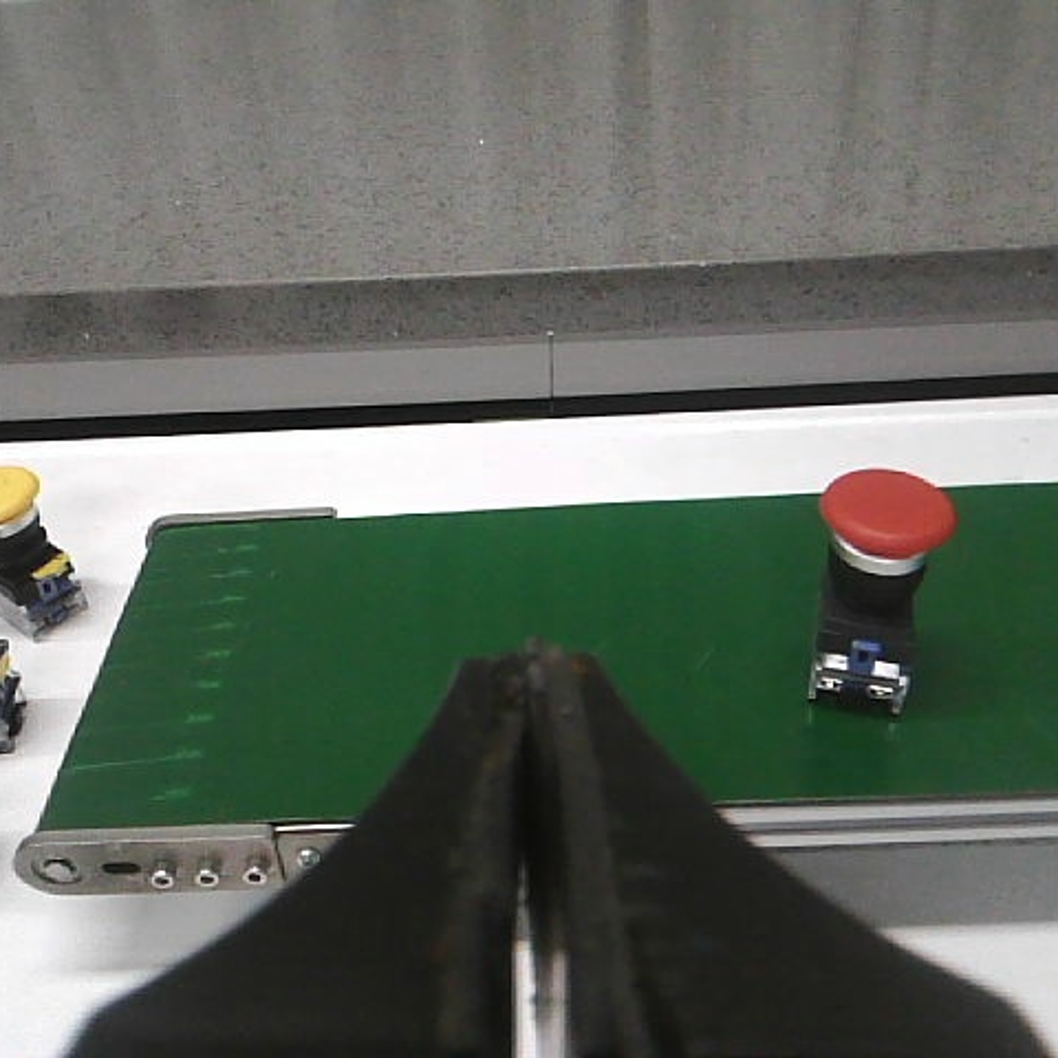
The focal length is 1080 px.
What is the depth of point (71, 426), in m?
0.633
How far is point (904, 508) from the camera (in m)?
0.337
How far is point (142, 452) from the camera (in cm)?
61.6
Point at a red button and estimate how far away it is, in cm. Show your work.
Position in the image: (887, 512)
Edge pixels: (823, 513), (955, 513)
Size in pixels = 955 - 823 = 132 px
True size ≈ 3.9 cm
Distance = focal length × true size / size in pixels = 1080 × 3.9 / 132 = 31.9 cm
